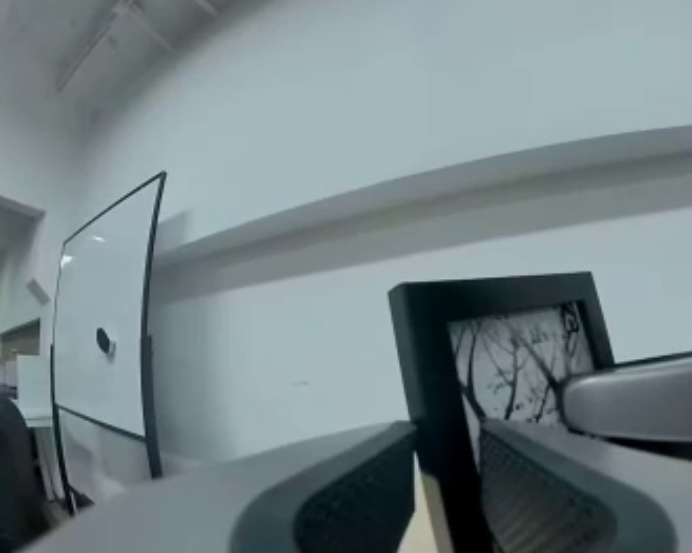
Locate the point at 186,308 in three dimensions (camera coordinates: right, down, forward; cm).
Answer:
(-67.0, 12.9, 133.2)

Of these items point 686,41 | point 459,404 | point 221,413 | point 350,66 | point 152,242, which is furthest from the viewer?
point 221,413

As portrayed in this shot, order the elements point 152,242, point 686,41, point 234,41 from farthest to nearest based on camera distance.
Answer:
point 234,41 > point 152,242 > point 686,41

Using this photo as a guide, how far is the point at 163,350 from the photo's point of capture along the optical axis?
55.21 inches

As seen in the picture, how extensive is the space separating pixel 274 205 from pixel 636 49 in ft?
3.50

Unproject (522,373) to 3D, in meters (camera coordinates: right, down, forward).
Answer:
(0.072, 0.042, 0.116)

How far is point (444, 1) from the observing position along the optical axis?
2.528 feet

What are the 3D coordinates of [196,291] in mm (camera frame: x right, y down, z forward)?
(-608, 59, 1306)

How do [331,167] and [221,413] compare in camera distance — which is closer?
[331,167]

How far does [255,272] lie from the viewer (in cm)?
113.7

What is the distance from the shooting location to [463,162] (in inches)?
25.75

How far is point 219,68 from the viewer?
1326 mm

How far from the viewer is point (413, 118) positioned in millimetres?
743

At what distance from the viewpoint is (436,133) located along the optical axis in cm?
70.1

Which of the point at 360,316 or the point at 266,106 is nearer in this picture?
the point at 360,316

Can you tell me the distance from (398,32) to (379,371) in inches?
39.99

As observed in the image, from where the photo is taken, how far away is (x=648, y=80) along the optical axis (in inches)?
17.18

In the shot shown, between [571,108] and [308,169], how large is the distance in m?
0.70

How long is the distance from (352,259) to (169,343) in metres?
0.97

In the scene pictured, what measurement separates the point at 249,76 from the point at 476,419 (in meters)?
1.44

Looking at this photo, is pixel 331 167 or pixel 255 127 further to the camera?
pixel 255 127

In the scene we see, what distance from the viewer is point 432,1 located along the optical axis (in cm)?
79.6

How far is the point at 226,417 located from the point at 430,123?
3.871 ft
